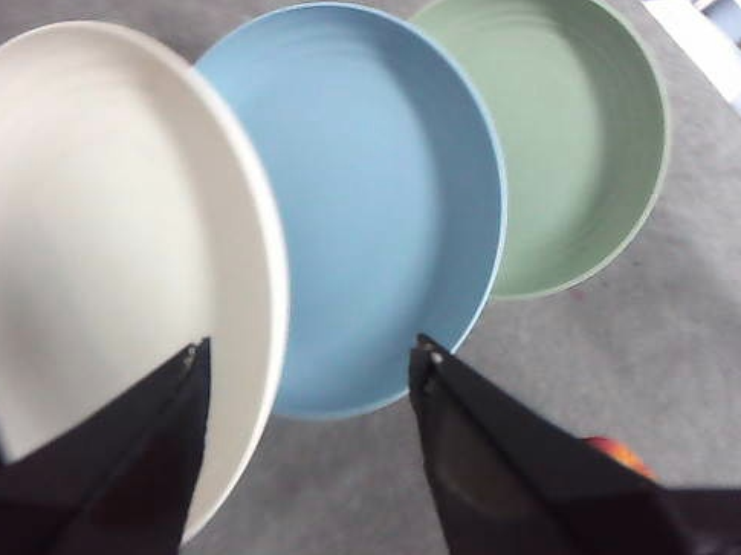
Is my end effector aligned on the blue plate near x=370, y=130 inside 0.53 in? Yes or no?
No.
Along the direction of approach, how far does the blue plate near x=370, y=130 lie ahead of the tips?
That'd be 22.9 cm.
